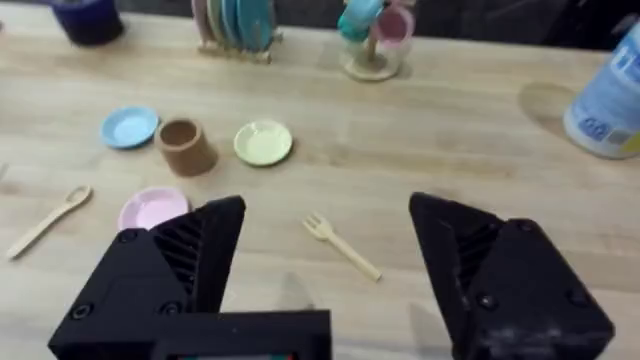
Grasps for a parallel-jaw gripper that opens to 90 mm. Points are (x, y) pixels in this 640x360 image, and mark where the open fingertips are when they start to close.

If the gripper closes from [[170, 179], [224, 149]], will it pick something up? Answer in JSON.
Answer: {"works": false, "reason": "slips"}

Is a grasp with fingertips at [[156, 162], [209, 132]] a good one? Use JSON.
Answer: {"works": true}

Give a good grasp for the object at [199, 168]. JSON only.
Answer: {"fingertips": [[154, 160], [214, 138]]}

